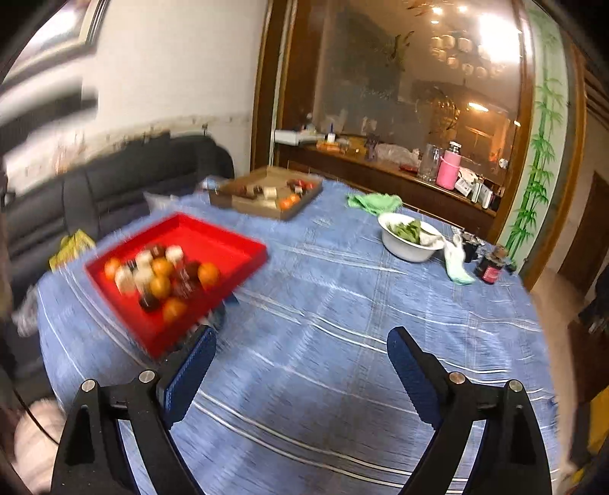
The estimated depth of the brown cardboard tray @ (251,203) from the camera is 19 inches.
Relative to the camera, the surface at (237,126) sits at a depth of 58 inches.
The scene depth at the sideboard @ (399,174) is 32 inches.
Seen from the camera, of the surface at (450,221) and the green cloth @ (375,202) the further one is the surface at (450,221).
The white rag @ (457,262) appears at a camera distance of 16 inches.
The distance from the camera to the surface at (220,193) is 20 inches.
